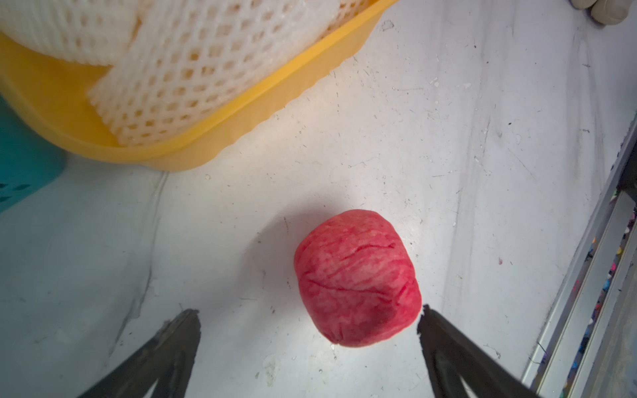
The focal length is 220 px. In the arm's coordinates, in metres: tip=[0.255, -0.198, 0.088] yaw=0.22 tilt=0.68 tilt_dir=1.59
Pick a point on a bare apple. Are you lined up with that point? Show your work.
Bare apple: at (356, 279)
Going straight down, the gripper lands at: (306, 307)
Gap right in the image ~ 0.023 m
Gap up in the image ~ 0.014 m
Image right, in the arm's axes = (cos(yaw), sin(yaw)) = (cos(0.22), sin(0.22)) = (0.976, 0.218)
Image up, in the arm's axes = (-sin(yaw), cos(yaw)) = (-0.218, 0.976)
Move = gap right * image right + gap up * image up = 0.023 * (0.976, 0.218) + 0.014 * (-0.218, 0.976) = (0.019, 0.019) m
Target = tip + move = (0.255, -0.198) + (0.019, 0.019) = (0.274, -0.179) m
Length of the move = sqrt(0.019**2 + 0.019**2) = 0.027 m
Lined up (within 0.02 m)? 0.027 >= 0.02, so no
